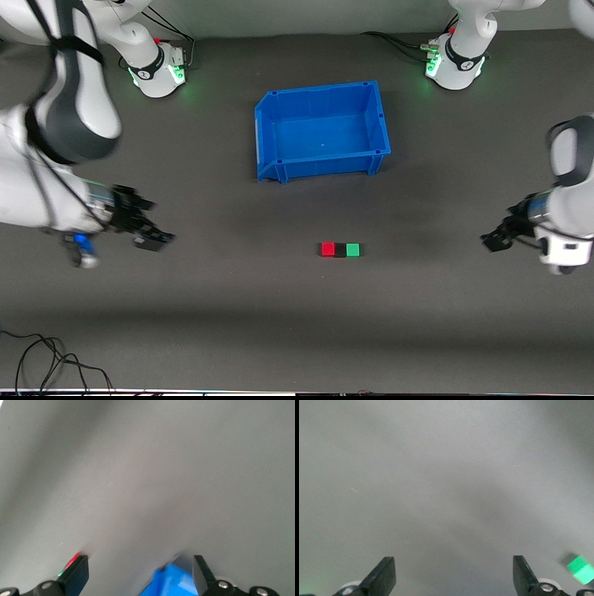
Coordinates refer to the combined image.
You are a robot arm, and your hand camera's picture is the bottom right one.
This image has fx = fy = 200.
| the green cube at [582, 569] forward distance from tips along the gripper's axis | 0.261 m |
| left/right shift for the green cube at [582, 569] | 0.260 m right |
